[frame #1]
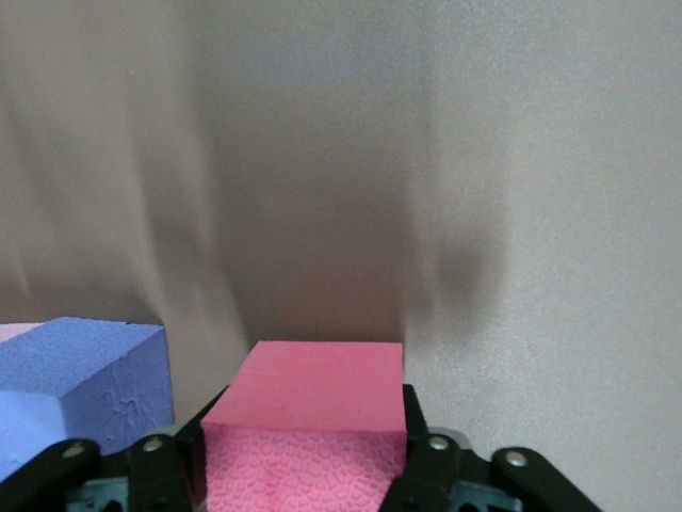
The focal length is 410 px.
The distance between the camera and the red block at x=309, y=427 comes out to 11.9 centimeters.
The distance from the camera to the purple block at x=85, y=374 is 15.0 centimeters.
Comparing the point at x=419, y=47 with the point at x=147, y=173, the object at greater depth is the point at x=147, y=173.
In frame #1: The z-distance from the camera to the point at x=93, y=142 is 17.6 centimeters.
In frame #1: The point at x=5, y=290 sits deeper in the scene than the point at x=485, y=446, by 2.9 centimeters.
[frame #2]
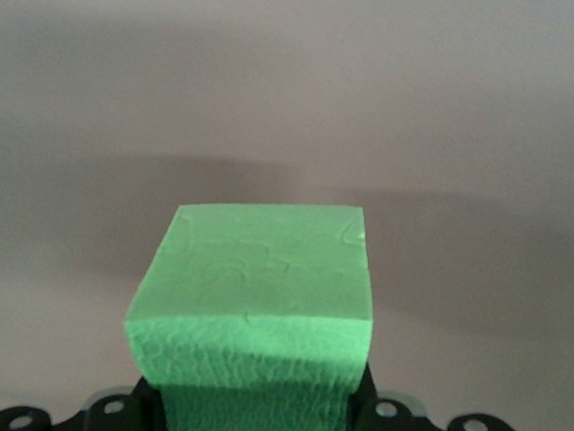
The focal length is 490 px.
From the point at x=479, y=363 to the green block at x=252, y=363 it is 20.9 centimeters.
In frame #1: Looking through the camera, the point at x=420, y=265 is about 16.2 centimeters away.
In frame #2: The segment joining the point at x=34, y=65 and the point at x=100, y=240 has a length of 9.7 centimeters.
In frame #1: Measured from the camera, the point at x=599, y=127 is 13.9 centimeters away.
